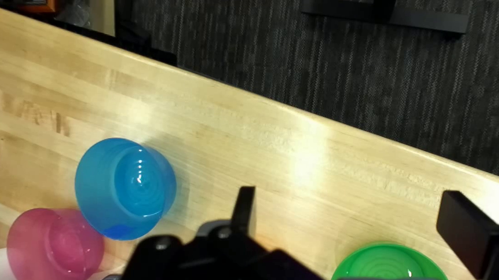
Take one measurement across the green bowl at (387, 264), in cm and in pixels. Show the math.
Real size ≈ 9.7 cm
Opposite edges: (341, 262), (435, 263)
Size in the image = √((435 - 341)² + (263 - 262)²) = 94 px
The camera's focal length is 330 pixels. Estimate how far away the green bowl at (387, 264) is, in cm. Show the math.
Depth = focal length · real size / size in the image = 330 · 9.7 / 94 = 34.1 cm
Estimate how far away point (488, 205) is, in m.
0.347
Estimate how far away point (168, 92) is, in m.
0.409
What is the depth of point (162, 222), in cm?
43.2
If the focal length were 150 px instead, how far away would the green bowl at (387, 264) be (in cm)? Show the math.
Depth = focal length · real size / size in the image = 150 · 9.7 / 94 = 15.5 cm
